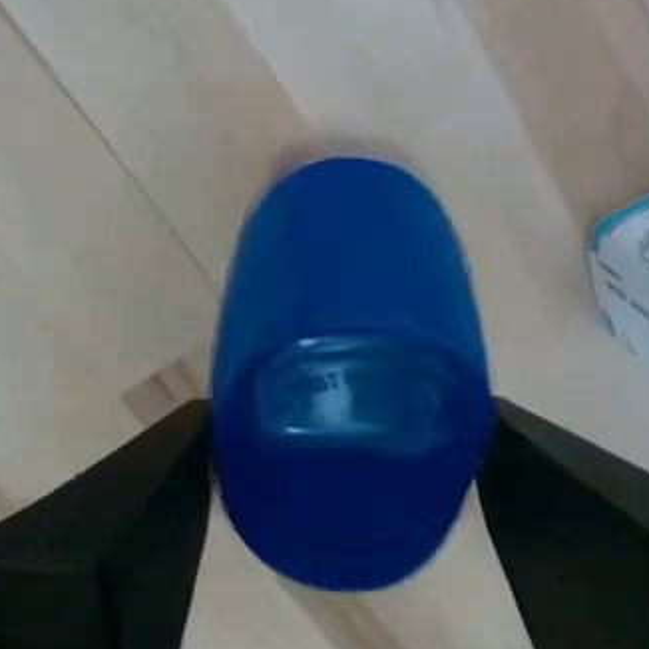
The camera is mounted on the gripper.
Q1. What's the left/right, up/down, in/out move that gets the jaws onto the blue bottle at (347,375)?
A1. Left by 0.3 centimeters; up by 1.9 centimeters; back by 2.1 centimeters.

